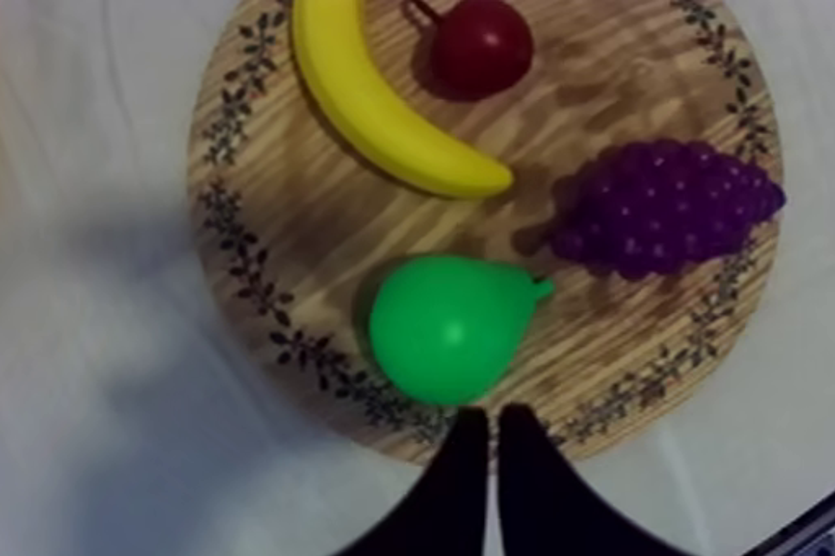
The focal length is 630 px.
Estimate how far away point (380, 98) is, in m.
0.282
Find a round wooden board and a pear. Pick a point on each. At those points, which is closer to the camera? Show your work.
Round wooden board: pixel (622, 98), depth ≈ 34.0 cm
Pear: pixel (450, 326), depth ≈ 28.0 cm
Depths: 28.0 < 34.0
Closer to the camera: pear
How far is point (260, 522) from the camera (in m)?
0.330
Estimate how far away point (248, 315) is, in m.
0.311
